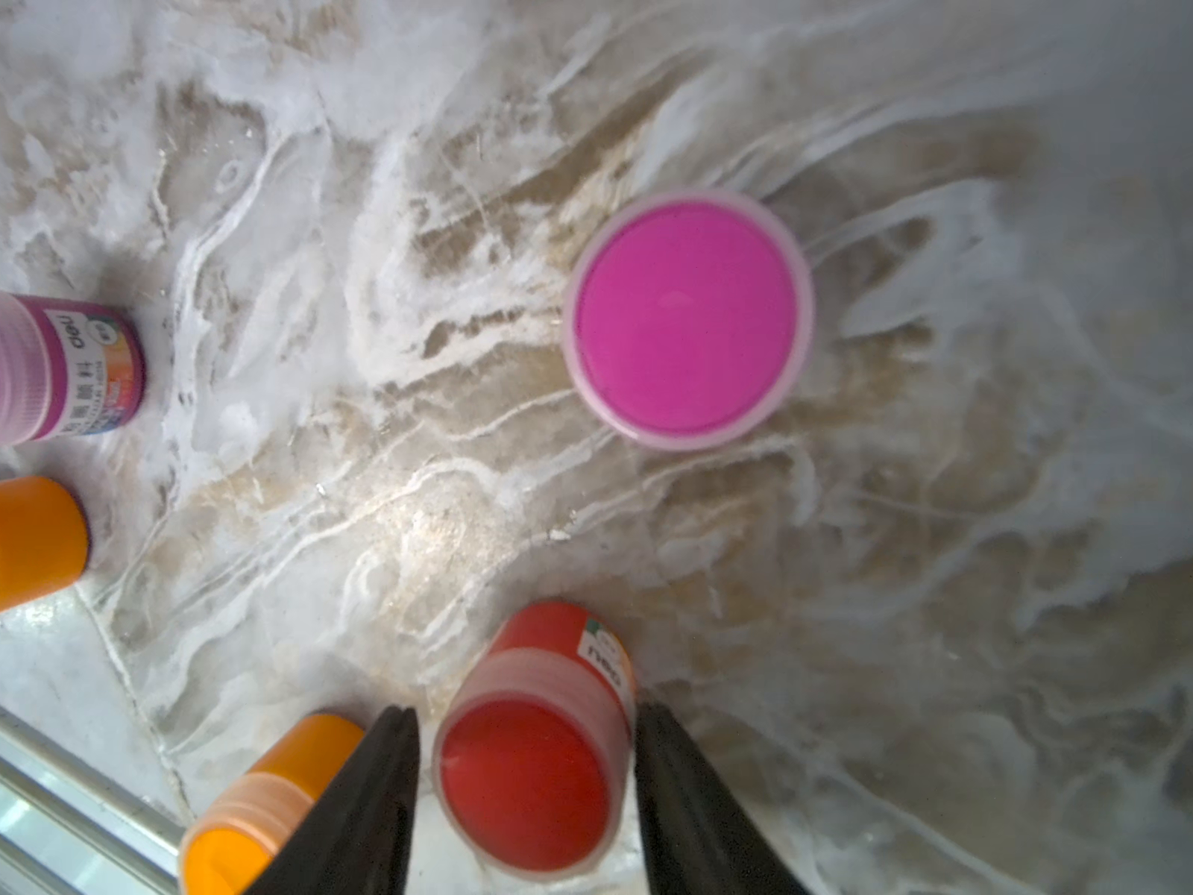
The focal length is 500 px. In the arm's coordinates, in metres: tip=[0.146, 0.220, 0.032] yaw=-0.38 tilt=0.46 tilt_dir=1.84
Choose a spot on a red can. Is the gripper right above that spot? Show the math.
Red can: pixel (526, 792)
Spot straight below the gripper: (530, 730)
Offset right in the picture ≈ 0.004 m
Offset up in the picture ≈ -0.001 m
Picture right, in the arm's axes = (cos(yaw), sin(yaw)) = (cos(-0.38), sin(-0.38)) = (0.929, -0.371)
Picture up, in the arm's axes = (-sin(yaw), cos(yaw)) = (0.371, 0.929)
Move = offset right × picture right + offset up × picture up = 0.004 × (0.929, -0.371) + (-0.001) × (0.371, 0.929) = (0.003, -0.002) m
New position = tip + move = (0.146, 0.220) + (0.003, -0.002) = (0.149, 0.218) m
Distance to move = √(0.003² + (-0.002)²) = 0.004 m
Lined up (within 0.02 m)? 0.004 < 0.02, so yes
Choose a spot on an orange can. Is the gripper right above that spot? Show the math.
Orange can: pixel (262, 805)
Spot straight below the gripper: (530, 730)
Offset right in the picture ≈ -0.057 m
Offset up in the picture ≈ -0.023 m
Picture right, in the arm's axes = (cos(yaw), sin(yaw)) = (cos(-0.38), sin(-0.38)) = (0.929, -0.371)
Picture up, in the arm's axes = (-sin(yaw), cos(yaw)) = (0.371, 0.929)
Move = offset right × picture right + offset up × picture up = -0.057 × (0.929, -0.371) + (-0.023) × (0.371, 0.929) = (-0.061, 0.000) m
New position = tip + move = (0.146, 0.220) + (-0.061, 0.000) = (0.085, 0.220) m
Distance to move = √((-0.061)² + 0.000²) = 0.061 m
Lined up (within 0.02 m)? 0.061 ≥ 0.02, so no
